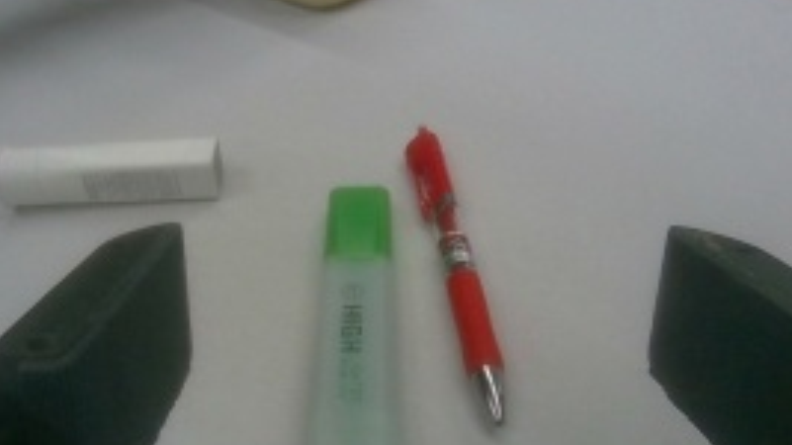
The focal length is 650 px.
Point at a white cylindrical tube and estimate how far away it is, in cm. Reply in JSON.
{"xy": [164, 170], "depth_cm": 25.8}
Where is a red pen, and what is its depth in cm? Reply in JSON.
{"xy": [425, 158], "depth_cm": 26.7}
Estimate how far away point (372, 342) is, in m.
0.191
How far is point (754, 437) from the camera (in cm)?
8.1
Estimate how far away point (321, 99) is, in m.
0.327
